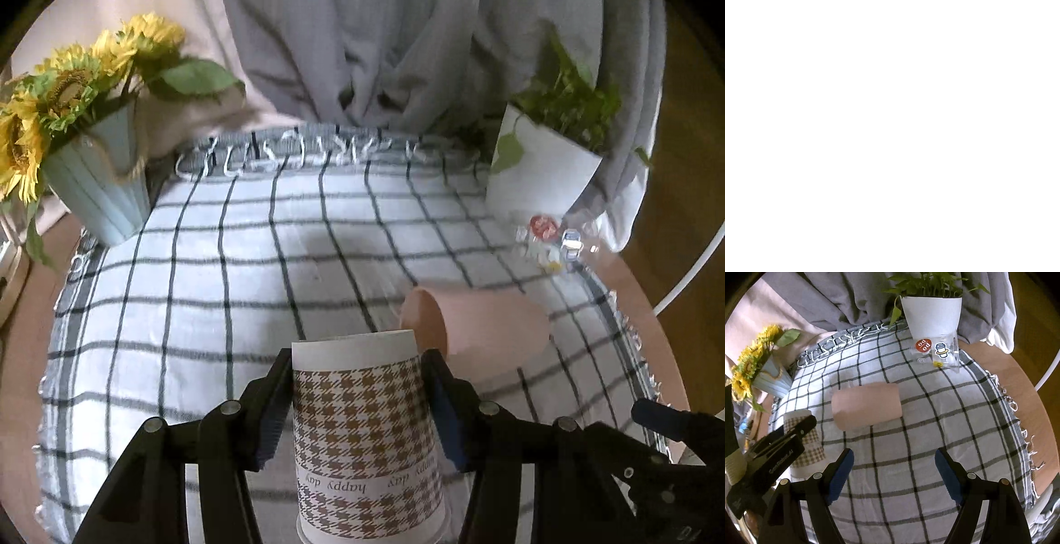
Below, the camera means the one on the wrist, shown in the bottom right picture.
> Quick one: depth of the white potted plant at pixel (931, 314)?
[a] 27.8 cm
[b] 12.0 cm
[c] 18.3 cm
c
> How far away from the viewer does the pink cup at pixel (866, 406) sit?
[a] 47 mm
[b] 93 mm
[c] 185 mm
c
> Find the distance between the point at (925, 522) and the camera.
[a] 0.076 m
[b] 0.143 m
b
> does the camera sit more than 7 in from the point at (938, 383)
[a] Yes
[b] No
a
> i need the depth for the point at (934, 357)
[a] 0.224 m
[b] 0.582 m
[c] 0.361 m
a
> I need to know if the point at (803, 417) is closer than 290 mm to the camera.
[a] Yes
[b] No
a
